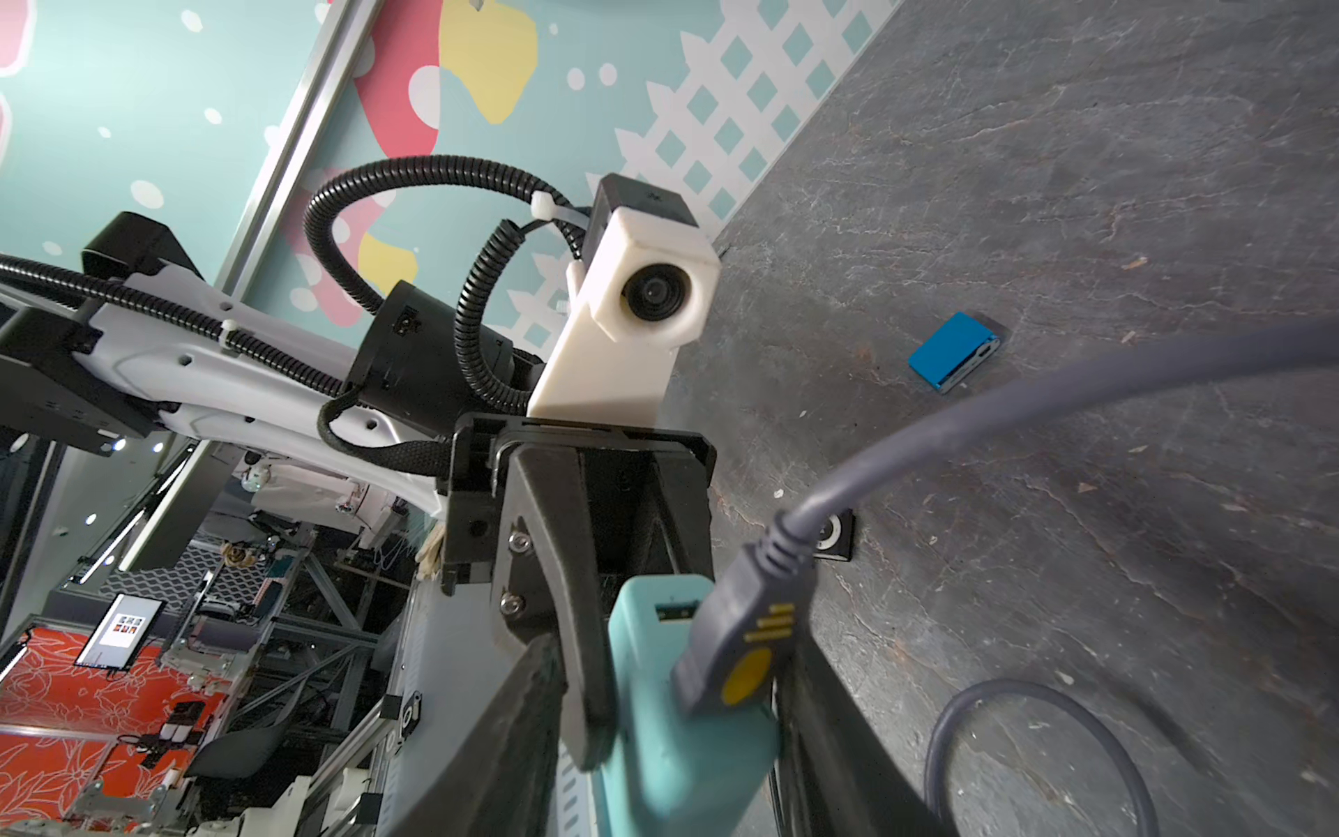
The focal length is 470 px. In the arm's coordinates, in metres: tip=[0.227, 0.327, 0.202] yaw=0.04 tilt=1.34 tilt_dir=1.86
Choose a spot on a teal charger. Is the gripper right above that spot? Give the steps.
Teal charger: pixel (685, 768)
Spot straight below the gripper: (661, 672)
Offset right in the picture ≈ 0.004 m
Offset up in the picture ≈ -0.015 m
Picture right, in the arm's axes = (cos(yaw), sin(yaw)) = (cos(0.04), sin(0.04)) = (0.999, 0.040)
Picture up, in the arm's axes = (-sin(yaw), cos(yaw)) = (-0.040, 0.999)
Move = offset right × picture right + offset up × picture up = 0.004 × (0.999, 0.040) + (-0.015) × (-0.040, 0.999) = (0.005, -0.015) m
Goal = tip + move = (0.227, 0.327) + (0.005, -0.015) = (0.232, 0.312) m
Length of the move = √(0.005² + (-0.015)²) = 0.016 m
Lined up (within 0.02 m)? 0.016 < 0.02, so yes
